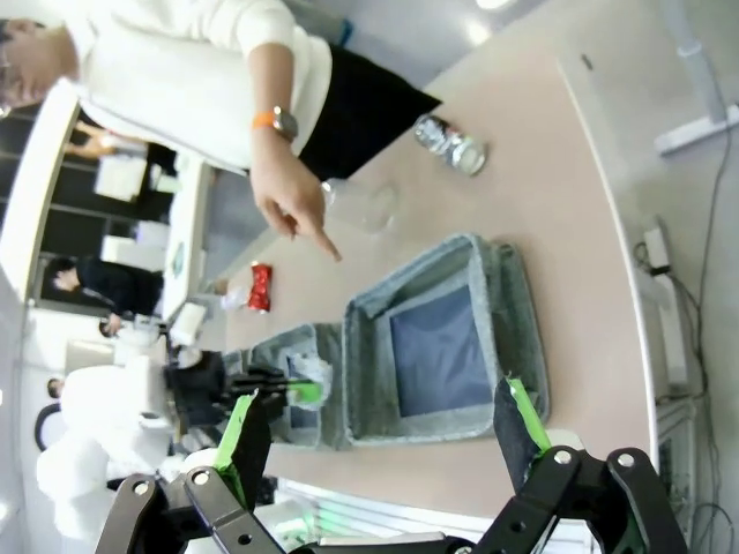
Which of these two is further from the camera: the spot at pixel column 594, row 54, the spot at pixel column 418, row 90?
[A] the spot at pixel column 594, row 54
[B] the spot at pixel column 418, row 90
[A]
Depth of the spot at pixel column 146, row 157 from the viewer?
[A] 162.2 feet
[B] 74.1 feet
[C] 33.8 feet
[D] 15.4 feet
[D]
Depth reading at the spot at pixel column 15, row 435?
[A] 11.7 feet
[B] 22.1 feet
[A]
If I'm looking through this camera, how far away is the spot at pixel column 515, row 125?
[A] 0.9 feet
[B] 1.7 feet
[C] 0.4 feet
[B]
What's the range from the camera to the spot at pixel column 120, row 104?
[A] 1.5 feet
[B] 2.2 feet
[B]
